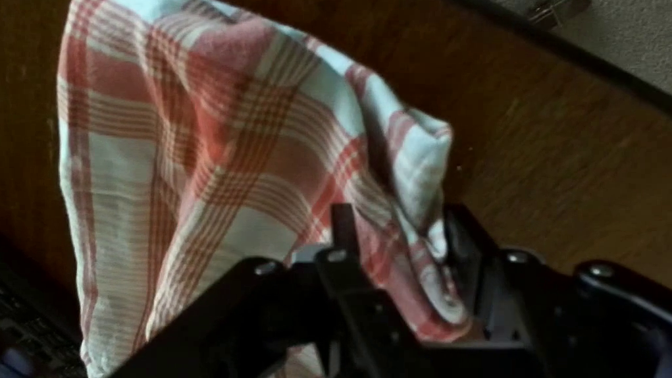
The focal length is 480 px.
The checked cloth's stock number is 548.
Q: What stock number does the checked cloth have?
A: Stock number 548
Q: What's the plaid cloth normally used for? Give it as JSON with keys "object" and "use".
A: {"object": "plaid cloth", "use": "drying dishes or wiping surfaces"}
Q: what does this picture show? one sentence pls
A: A black gripper is at a crumpled red and white checked cloth on a dark brown surface.
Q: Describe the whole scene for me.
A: A red and white plaid cloth lies crumpled on a dark brown surface, with black gripper parts reaching over it from the bottom of the frame. Part of what looks like a black keyboard shows in the lower left corner, and a patch of grey shows at the upper right. The image is a bit blurry.
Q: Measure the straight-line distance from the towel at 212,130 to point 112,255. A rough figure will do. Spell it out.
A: Twelve centimetres
